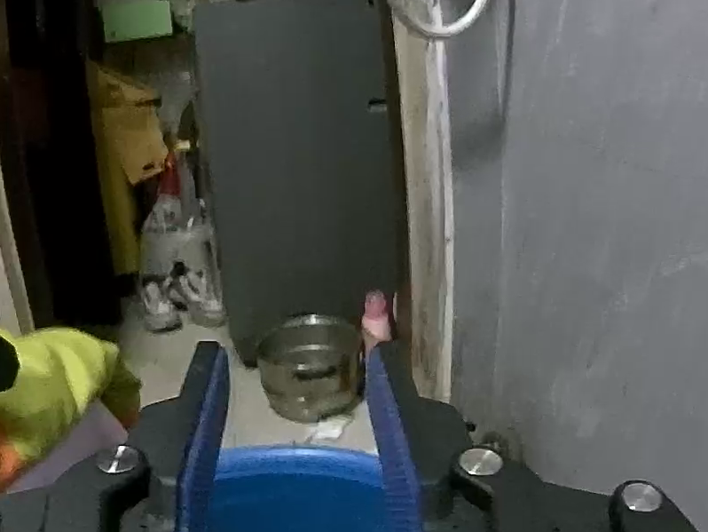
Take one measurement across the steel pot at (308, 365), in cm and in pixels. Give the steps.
Real size ≈ 23.5 cm
Edge pixels: (309, 313), (309, 424)
Apparent size = 424 − 313 = 111 px
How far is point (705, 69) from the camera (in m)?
0.36
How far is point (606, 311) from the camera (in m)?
0.56
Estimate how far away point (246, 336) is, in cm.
124.5
